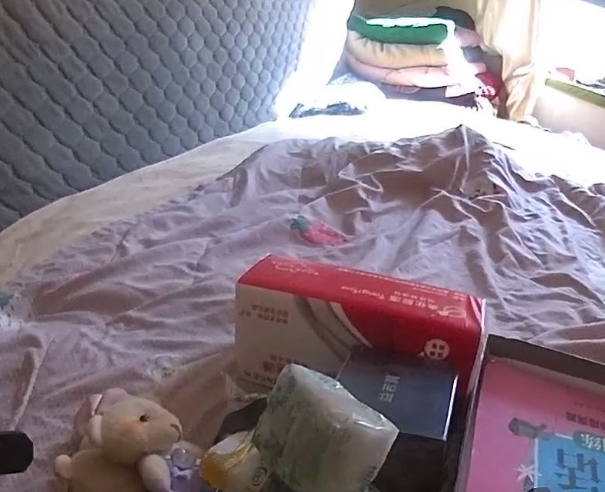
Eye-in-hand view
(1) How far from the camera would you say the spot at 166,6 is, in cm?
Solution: 89.8 cm.
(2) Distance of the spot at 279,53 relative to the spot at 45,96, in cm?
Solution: 84.6 cm.
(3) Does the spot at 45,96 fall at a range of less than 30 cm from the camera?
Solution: No.
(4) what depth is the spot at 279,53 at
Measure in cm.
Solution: 137.0 cm.
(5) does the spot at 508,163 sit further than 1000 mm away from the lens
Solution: No.
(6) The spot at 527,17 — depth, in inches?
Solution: 87.8 in.
